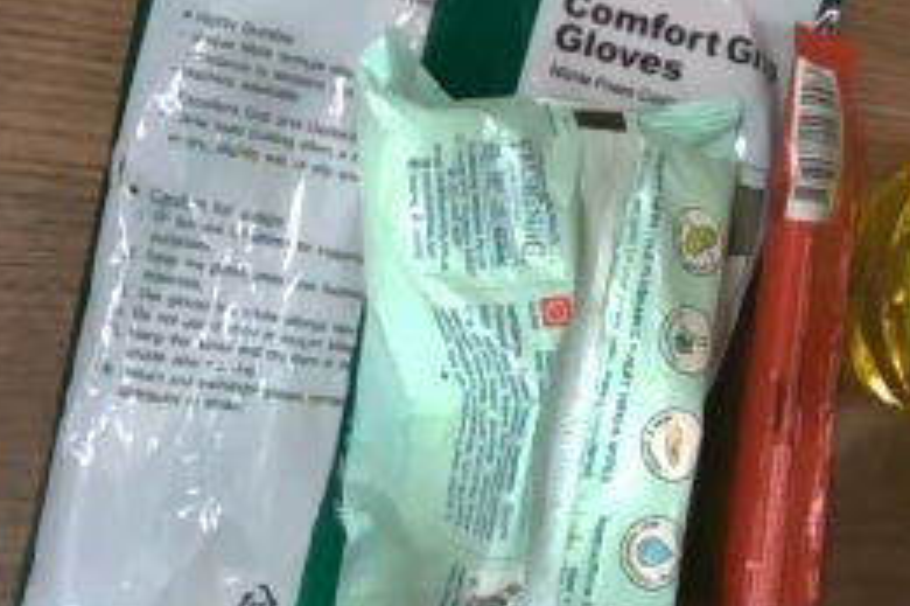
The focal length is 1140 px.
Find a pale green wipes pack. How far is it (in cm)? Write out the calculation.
Position in the image: (547, 208)
Opposite edges: (357, 398), (698, 437)
Span in pixels = √((698 - 357)² + (437 - 398)²) = 343 px
Actual span ≈ 6.3 cm
Distance = focal length · actual span / span in pixels = 1140 · 6.3 / 343 = 20.9 cm
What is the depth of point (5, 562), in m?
0.214
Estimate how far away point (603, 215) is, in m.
0.202
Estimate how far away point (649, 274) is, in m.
0.205
